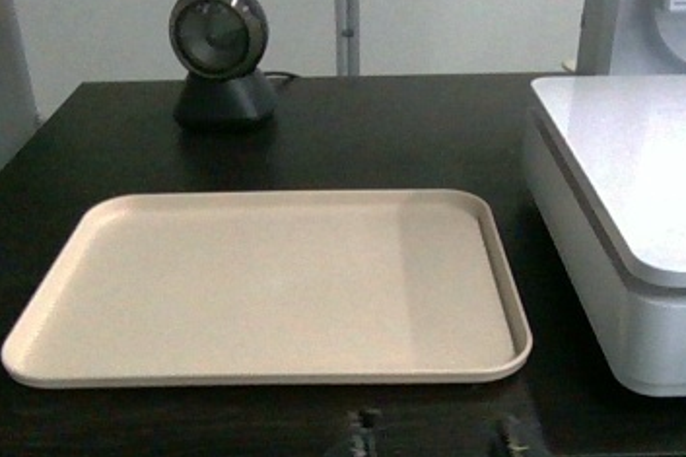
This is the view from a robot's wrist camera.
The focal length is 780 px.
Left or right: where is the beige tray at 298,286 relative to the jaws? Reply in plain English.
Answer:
In the photo, the beige tray at 298,286 is found to the left of the gripper.
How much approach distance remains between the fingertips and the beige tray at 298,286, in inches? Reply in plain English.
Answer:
For the fingertips to be even with the beige tray at 298,286, the arm must advance 14.0in.
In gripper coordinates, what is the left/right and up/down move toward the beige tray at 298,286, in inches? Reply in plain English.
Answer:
Aligning the claw with the beige tray at 298,286 in the gripper frame takes 1.9in to the left and 8.2in down.
